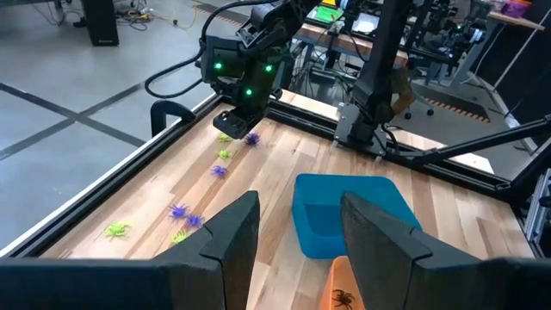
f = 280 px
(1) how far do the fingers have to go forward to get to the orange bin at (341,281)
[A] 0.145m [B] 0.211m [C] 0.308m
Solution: B
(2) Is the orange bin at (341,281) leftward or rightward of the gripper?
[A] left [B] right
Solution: B
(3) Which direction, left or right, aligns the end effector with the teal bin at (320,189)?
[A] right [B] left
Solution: A
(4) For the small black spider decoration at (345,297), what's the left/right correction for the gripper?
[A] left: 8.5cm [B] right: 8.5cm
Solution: B
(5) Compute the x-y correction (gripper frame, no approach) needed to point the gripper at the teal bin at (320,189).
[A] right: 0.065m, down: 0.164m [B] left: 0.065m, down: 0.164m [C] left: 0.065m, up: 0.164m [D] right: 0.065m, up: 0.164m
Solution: A
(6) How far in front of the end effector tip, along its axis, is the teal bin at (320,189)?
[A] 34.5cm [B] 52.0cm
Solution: A
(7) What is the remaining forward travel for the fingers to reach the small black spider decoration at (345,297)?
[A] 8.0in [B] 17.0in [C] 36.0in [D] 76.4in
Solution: A
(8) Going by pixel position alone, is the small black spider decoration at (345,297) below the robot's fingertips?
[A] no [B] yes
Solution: B
